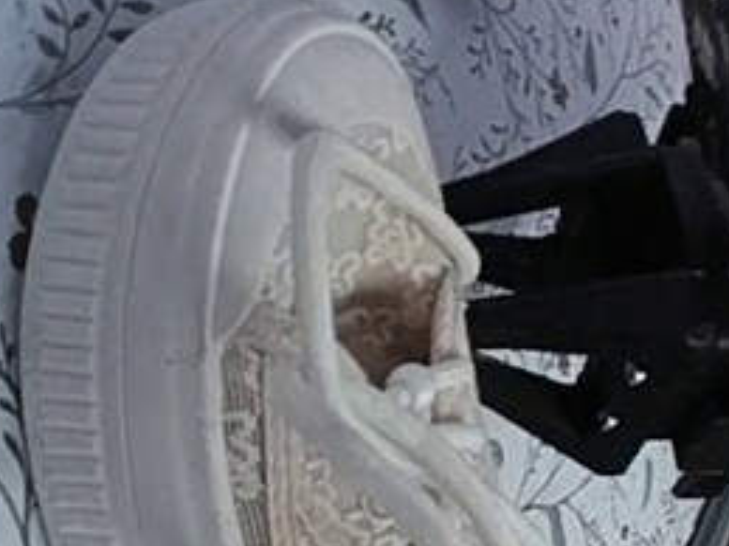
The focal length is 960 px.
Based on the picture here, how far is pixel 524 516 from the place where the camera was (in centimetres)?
33.9

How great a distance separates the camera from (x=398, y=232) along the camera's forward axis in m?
0.20

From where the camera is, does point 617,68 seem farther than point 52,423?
Yes

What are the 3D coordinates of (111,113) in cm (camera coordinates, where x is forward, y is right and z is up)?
(16.7, -4.5, 2.8)

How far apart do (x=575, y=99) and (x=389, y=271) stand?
248 mm

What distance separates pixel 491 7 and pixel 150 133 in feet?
0.75

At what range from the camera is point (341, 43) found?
0.595ft

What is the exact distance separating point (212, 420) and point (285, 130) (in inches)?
2.04

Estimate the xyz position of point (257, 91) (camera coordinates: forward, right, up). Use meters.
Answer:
(0.165, -0.019, 0.032)

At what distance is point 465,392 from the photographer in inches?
7.76

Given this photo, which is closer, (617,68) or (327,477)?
(327,477)

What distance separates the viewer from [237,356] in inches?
6.21

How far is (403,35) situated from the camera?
302mm

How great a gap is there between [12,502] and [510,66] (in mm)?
264

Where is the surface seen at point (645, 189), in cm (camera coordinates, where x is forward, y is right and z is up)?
(25.5, 7.7, 2.1)

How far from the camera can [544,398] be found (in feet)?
0.87

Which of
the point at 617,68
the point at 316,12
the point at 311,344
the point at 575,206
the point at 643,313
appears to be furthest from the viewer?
the point at 617,68

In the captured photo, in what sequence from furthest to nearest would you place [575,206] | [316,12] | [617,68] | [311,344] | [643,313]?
[617,68] → [575,206] → [643,313] → [316,12] → [311,344]

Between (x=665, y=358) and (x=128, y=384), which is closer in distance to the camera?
(x=128, y=384)

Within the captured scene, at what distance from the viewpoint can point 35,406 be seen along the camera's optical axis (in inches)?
6.60

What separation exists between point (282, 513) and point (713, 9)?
13.3 cm

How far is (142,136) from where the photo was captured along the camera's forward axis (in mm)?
164

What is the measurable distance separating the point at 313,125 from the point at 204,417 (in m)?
0.06
